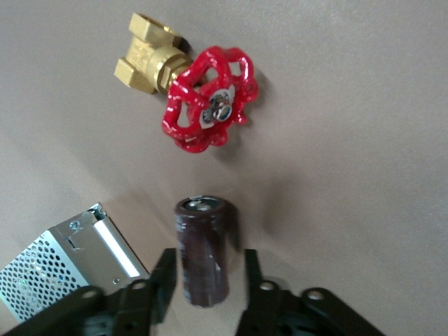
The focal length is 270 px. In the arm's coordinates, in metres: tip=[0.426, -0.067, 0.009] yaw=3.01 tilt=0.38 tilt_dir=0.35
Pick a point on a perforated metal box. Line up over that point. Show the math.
Perforated metal box: pixel (50, 269)
Where the gripper would land: (209, 273)
Offset right in the image ~ -0.114 m
Offset up in the image ~ -0.012 m
Image right, in the arm's axes = (cos(yaw), sin(yaw)) = (cos(3.01), sin(3.01)) = (-0.991, 0.131)
Image up, in the arm's axes = (-sin(yaw), cos(yaw)) = (-0.131, -0.991)
Move = offset right * image right + offset up * image up = -0.114 * (-0.991, 0.131) + (-0.012) * (-0.131, -0.991) = (0.115, -0.003) m
Target = tip + move = (0.426, -0.067) + (0.115, -0.003) = (0.541, -0.070) m
Length of the move = sqrt(0.115**2 + (-0.003)**2) = 0.115 m
Lined up already (within 0.02 m)? 0.115 >= 0.02, so no
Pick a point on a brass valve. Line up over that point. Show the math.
Brass valve: pixel (209, 97)
Where the gripper would land: (209, 273)
Offset right in the image ~ 0.015 m
Offset up in the image ~ 0.103 m
Image right, in the arm's axes = (cos(yaw), sin(yaw)) = (cos(3.01), sin(3.01)) = (-0.991, 0.131)
Image up, in the arm's axes = (-sin(yaw), cos(yaw)) = (-0.131, -0.991)
Move = offset right * image right + offset up * image up = 0.015 * (-0.991, 0.131) + 0.103 * (-0.131, -0.991) = (-0.028, -0.100) m
Target = tip + move = (0.426, -0.067) + (-0.028, -0.100) = (0.398, -0.167) m
Length of the move = sqrt((-0.028)**2 + (-0.100)**2) = 0.104 m
Lined up already (within 0.02 m)? 0.104 >= 0.02, so no
